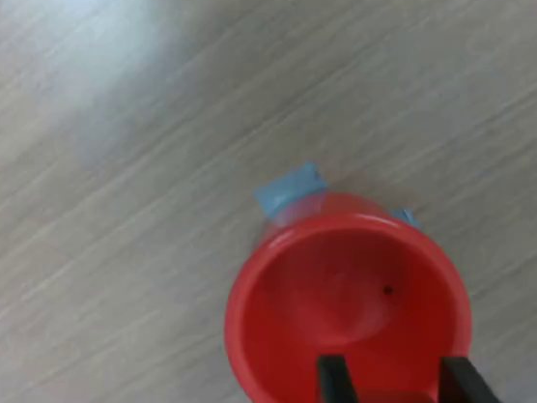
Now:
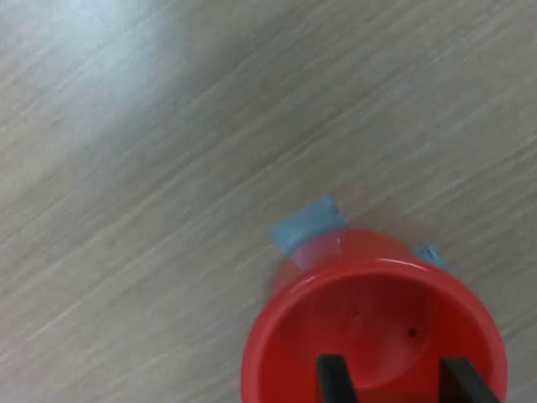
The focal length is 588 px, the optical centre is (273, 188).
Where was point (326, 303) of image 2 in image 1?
[308, 263]
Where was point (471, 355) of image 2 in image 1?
[440, 306]
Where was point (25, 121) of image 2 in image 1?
[18, 87]
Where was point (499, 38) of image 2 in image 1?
[473, 9]
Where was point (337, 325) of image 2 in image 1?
[318, 283]
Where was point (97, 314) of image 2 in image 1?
[89, 273]
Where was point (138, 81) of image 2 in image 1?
[127, 49]
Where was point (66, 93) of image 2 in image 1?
[57, 60]
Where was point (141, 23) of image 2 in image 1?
out of view
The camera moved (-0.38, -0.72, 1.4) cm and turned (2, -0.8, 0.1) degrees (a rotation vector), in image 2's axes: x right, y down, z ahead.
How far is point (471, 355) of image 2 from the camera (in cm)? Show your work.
Same point in image 1: (440, 306)
Lens distortion: small
Without the rotation = (440, 306) rotated by (-2, 0.8, -0.1) degrees = (450, 328)
Shift in y = 328 - 355 = -27 px
Pixels from centre = 328 - 188 = 140 px
Depth = (focal length * move down - pixels from centre * move ahead) / shift = (588 * (-0.72) - 140 * 1.4) / (-27) = (-423.36 - 196) / (-27) = -619.36 / (-27) = 22.9 cm
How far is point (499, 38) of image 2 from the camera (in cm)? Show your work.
Same point in image 1: (473, 9)
Lens distortion: small
Without the rotation = (473, 9) rotated by (-2, 0.8, -0.1) degrees = (480, 30)
Shift in x = 480 - 499 = -19 px
Pixels from centre = 480 - 273 = 207 px
Depth = (focal length * move right - pixels from centre * move ahead) / shift = (588 * (-0.38) - 207 * 1.4) / (-19) = (-223.44 - 289.8) / (-19) = -513.24 / (-19) = 27.0 cm
